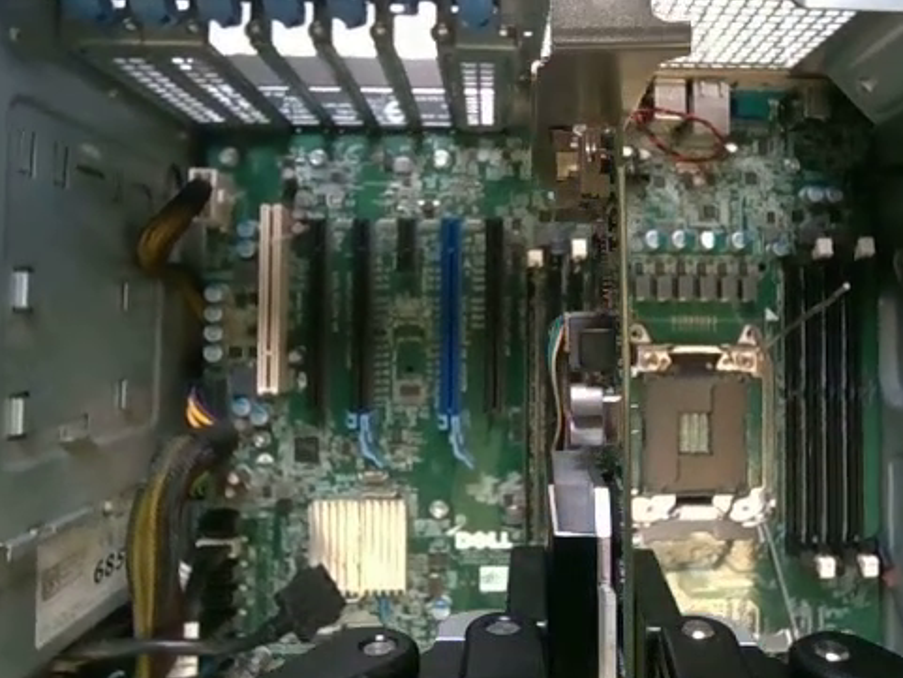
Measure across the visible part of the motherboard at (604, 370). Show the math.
Real size ≈ 31.3 cm
Edges: (208, 382), (874, 363)
Apparent size = √((874 - 208)² + (382 - 363)²) = 666 px
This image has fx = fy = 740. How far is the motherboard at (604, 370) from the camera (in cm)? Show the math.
Distance = focal length · real size / apparent size = 740 · 31.3 / 666 = 34.8 cm
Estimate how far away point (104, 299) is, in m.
0.273
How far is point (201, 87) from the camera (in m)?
0.286
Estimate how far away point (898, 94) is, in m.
0.285
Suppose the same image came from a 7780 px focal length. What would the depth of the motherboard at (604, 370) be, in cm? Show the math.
Distance = focal length · real size / apparent size = 7780 · 31.3 / 666 = 365.6 cm
